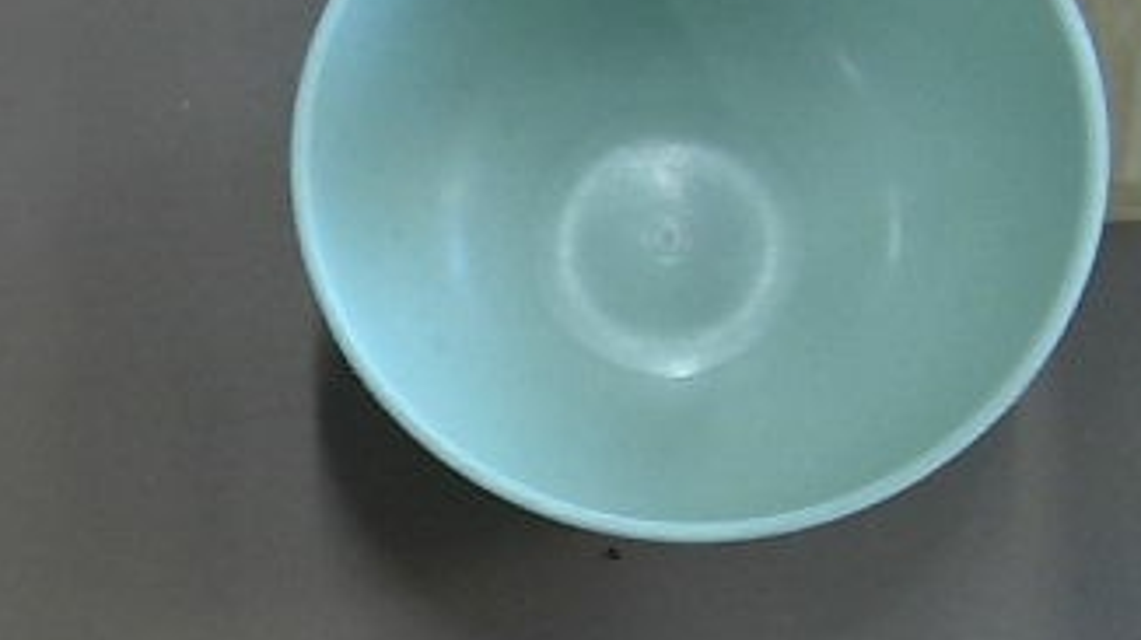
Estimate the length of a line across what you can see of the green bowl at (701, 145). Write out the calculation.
Physical size ~ 13.4 cm
Edges: (292, 157), (1107, 157)
Apparent size = 1107 - 292 = 815 px
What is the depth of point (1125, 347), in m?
0.314
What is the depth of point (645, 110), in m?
0.320
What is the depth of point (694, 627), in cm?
31.7
